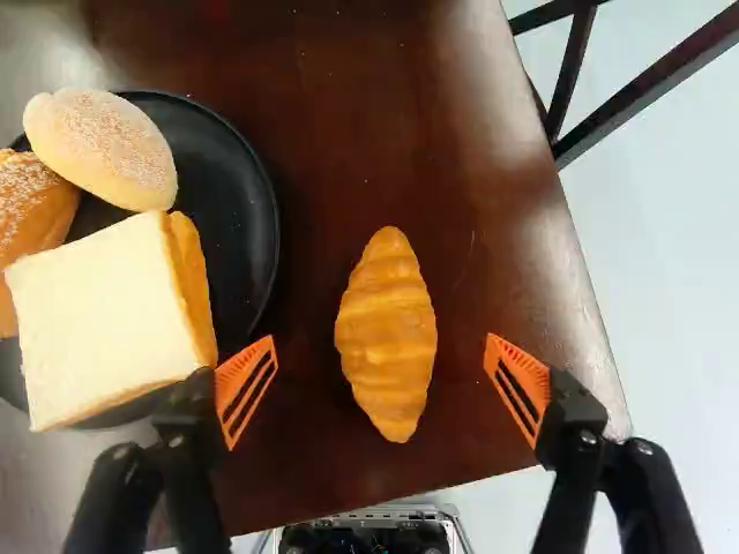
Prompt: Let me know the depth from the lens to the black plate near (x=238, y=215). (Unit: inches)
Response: 8.4 in

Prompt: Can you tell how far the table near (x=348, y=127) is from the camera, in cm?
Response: 23.3 cm

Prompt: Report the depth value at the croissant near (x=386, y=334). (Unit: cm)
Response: 16.6 cm

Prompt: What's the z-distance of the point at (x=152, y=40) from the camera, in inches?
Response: 9.5 in

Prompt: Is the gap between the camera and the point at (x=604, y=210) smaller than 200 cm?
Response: yes

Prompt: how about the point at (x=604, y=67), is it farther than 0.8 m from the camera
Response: yes

